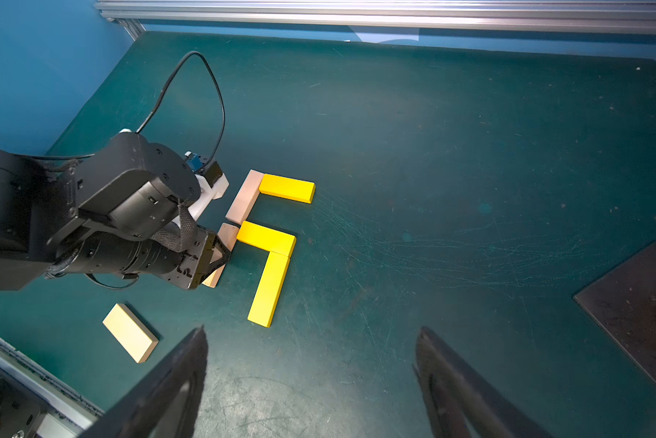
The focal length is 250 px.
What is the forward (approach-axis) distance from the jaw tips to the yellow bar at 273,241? 255 millimetres
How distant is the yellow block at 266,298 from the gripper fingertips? 265 millimetres
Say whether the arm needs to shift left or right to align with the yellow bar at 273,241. left
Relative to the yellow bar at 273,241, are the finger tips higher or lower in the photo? lower
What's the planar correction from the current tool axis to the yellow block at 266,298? 57 millimetres to the left / 169 millimetres down
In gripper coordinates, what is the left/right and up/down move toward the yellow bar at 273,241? 51 millimetres to the left / 119 millimetres down
